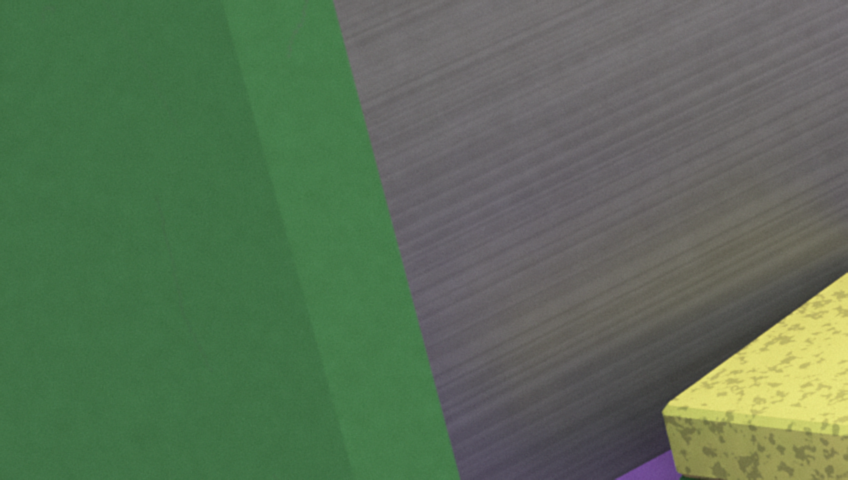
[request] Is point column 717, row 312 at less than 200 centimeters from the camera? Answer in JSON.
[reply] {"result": true}
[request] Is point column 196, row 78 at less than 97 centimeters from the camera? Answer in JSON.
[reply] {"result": true}
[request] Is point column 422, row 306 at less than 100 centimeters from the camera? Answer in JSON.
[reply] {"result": true}
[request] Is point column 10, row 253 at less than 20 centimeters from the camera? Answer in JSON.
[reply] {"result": false}
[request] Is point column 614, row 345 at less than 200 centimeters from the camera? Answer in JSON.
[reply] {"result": true}
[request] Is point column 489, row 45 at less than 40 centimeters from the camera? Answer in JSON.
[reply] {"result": false}
